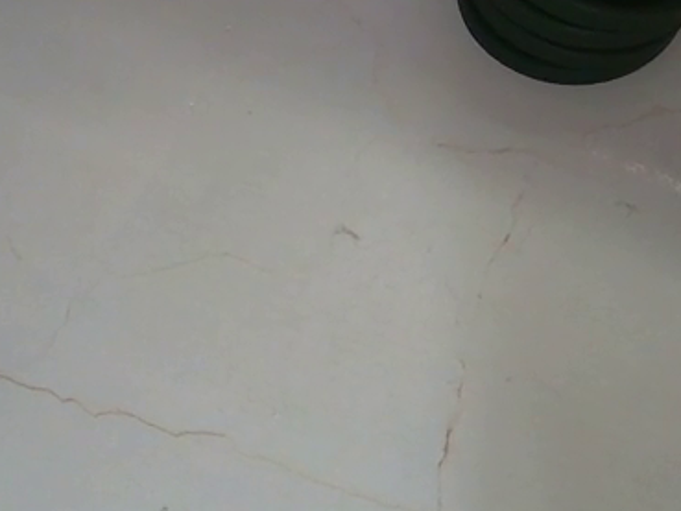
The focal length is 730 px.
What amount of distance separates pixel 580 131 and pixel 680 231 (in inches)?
2.00

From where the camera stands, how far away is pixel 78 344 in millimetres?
267

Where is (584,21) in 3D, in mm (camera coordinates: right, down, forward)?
(80, -77, 238)

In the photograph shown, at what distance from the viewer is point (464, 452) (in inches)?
9.60

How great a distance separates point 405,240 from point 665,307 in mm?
93

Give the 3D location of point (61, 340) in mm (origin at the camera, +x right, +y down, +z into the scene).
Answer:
(-104, 32, 268)

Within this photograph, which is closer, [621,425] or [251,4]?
[621,425]

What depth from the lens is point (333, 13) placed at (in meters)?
0.295

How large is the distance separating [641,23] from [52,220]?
22.4 centimetres

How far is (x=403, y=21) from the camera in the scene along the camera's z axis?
0.291 m

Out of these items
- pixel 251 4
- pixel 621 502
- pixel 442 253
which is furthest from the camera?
pixel 251 4

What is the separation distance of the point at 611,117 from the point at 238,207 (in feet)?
0.472

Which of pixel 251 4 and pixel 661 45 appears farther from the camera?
pixel 251 4

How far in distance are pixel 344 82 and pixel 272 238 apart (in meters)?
0.069

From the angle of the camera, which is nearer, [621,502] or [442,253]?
[621,502]

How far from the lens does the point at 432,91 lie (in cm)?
28.2

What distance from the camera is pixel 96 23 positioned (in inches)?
11.99

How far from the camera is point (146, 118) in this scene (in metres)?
0.290

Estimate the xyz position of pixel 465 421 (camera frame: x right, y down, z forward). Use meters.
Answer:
(0.043, 0.057, 0.247)

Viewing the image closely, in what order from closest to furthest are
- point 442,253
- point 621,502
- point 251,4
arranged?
point 621,502, point 442,253, point 251,4

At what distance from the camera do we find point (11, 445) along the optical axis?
259 millimetres

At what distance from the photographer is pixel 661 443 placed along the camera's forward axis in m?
0.239

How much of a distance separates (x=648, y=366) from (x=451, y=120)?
11.3cm
